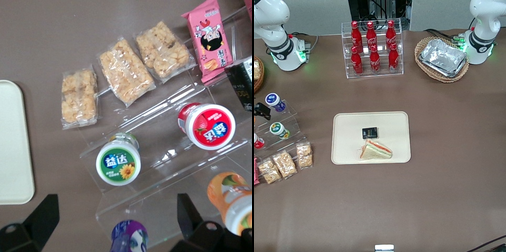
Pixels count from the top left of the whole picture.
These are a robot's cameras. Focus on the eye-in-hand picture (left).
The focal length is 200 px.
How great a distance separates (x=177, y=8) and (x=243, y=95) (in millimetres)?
216

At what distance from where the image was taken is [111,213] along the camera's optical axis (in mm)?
281

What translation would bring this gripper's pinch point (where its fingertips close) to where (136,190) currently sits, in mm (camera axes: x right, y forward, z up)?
(19, 130, -38)

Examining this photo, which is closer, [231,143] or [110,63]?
[231,143]

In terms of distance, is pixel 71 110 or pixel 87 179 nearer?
pixel 71 110

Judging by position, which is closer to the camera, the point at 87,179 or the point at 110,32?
the point at 110,32

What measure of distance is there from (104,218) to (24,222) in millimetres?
192

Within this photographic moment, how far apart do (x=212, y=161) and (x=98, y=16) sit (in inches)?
13.07

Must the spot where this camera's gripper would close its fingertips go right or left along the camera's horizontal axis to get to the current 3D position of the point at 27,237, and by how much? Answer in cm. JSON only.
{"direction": "left", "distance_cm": 4.0}

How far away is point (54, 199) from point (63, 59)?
33.8cm

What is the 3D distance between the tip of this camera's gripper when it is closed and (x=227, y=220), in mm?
118

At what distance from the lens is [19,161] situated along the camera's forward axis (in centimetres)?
44.1

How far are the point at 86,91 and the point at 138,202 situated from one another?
213 mm

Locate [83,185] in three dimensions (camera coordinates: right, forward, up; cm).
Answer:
(-9.2, 43.8, -12.8)

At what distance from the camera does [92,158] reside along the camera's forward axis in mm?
422

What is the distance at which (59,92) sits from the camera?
1.366ft

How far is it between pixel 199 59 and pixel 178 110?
104mm

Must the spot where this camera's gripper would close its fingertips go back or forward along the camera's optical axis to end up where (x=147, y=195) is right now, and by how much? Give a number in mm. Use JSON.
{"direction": "forward", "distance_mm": 121}

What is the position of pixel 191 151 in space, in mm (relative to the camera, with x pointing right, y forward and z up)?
(133, 406, -51)

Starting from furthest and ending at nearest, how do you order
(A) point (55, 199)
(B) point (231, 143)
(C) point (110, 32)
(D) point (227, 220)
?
(C) point (110, 32) > (B) point (231, 143) > (D) point (227, 220) > (A) point (55, 199)

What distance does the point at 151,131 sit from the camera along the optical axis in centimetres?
40.8

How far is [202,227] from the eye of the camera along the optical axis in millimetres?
94

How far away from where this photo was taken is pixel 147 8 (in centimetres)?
37.9

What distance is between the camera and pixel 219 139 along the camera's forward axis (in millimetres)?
233

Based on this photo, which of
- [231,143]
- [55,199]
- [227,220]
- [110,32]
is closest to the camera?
[55,199]

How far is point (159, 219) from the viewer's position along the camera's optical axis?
0.275 meters

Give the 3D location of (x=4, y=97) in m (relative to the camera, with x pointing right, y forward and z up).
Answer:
(-0.251, 0.425, 0.060)
